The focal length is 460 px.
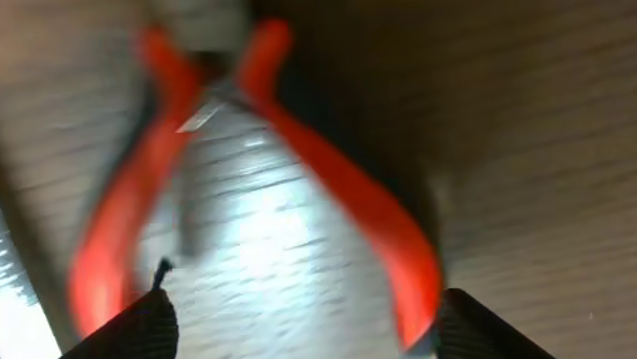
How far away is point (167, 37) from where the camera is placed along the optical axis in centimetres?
7.2

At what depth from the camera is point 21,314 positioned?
4.38 inches

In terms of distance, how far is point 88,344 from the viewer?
0.07 m

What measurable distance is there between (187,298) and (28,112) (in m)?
0.05

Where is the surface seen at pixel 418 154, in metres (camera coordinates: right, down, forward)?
(0.020, -0.005, 0.092)

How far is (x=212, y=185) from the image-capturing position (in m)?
0.10

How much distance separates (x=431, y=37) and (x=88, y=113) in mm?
66

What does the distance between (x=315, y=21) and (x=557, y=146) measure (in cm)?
5.4

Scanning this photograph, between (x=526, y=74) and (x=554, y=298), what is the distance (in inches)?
2.27

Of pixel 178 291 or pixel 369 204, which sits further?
pixel 178 291

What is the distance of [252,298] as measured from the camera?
11.0 cm

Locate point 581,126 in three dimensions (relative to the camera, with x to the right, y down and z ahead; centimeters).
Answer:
(5.1, -1.0, 9.0)

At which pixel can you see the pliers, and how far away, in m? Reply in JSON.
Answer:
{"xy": [342, 202], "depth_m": 0.085}

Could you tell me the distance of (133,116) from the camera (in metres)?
0.09

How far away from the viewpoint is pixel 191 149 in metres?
0.09

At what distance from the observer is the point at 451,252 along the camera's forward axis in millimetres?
104

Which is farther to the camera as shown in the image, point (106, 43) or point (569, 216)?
point (569, 216)
